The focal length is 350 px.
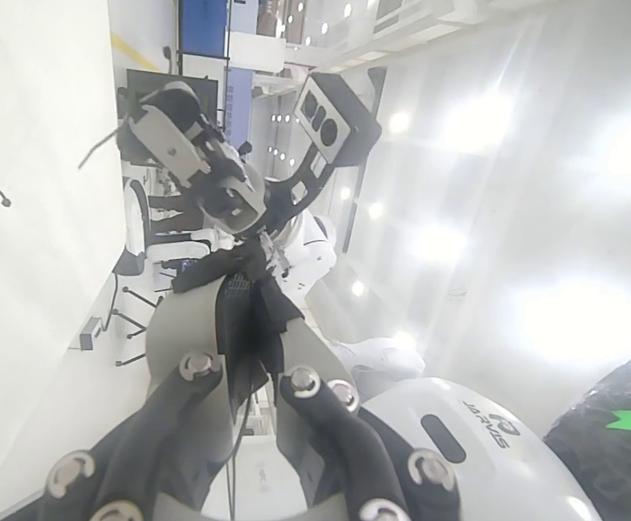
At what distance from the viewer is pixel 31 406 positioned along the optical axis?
32.4 cm

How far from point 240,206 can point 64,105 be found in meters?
0.345

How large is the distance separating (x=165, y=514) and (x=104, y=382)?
10.783 ft

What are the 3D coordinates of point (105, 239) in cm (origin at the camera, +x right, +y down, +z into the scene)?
(-38.0, -3.7, 58.9)

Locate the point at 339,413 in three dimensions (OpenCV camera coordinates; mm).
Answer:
(5, 35, 81)

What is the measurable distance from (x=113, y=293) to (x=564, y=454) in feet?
10.560

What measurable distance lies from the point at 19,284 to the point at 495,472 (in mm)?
536

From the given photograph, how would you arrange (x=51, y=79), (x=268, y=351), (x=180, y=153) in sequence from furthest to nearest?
(x=51, y=79), (x=180, y=153), (x=268, y=351)

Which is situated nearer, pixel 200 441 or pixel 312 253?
pixel 200 441

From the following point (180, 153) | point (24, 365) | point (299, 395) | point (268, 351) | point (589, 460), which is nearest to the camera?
point (299, 395)

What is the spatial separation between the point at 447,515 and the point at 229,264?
0.093m

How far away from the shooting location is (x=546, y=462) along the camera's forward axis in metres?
0.437

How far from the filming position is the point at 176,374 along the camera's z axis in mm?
86

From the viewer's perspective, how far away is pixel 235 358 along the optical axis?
10.9 cm

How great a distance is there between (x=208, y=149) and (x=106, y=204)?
0.478 m

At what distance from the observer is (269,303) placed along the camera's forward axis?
11.9 centimetres

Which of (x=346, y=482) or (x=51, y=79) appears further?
(x=51, y=79)

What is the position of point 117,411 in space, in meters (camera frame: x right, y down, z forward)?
(-1.892, 1.444, 3.015)

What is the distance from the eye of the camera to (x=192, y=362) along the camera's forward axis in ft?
0.286

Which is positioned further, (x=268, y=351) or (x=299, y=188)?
(x=299, y=188)

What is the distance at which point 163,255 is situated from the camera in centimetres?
266.8

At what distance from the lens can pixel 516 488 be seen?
39.5cm

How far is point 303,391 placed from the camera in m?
0.086
